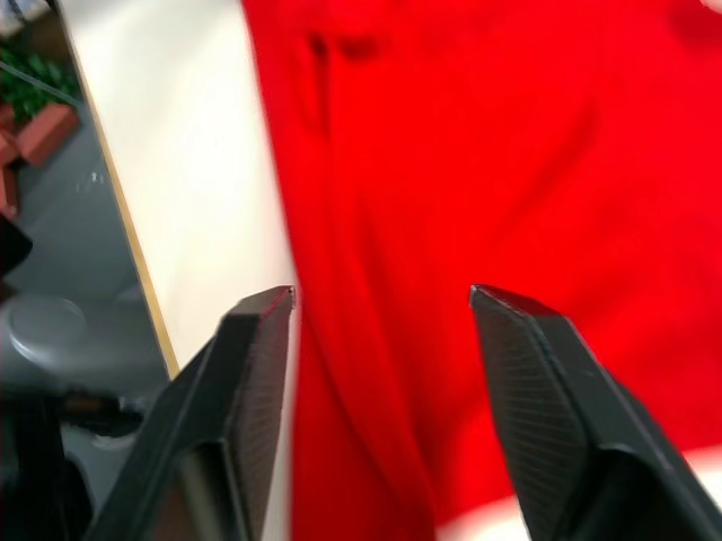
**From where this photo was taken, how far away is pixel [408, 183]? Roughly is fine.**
0.22 meters.

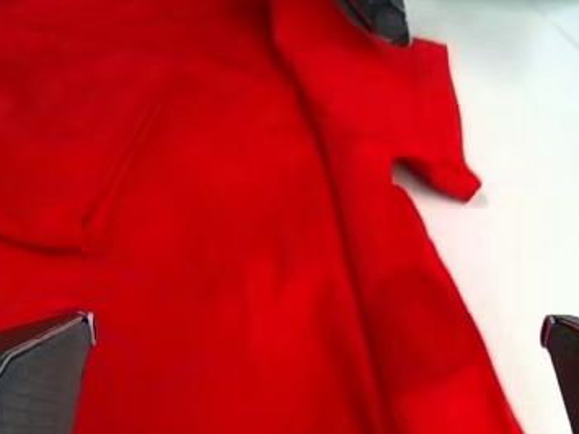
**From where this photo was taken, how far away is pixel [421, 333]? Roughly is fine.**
0.20 meters.

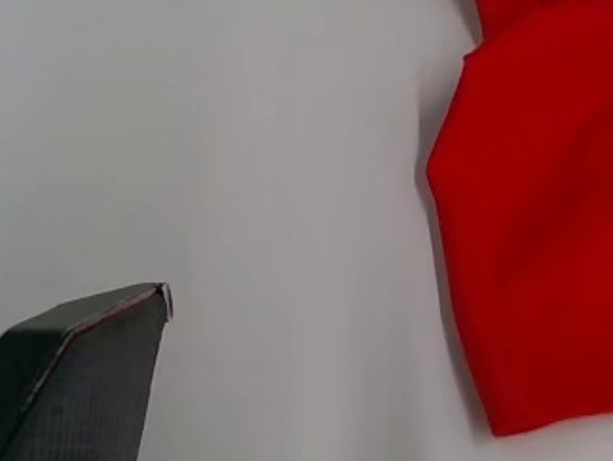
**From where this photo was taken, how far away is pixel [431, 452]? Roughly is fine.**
0.17 meters.

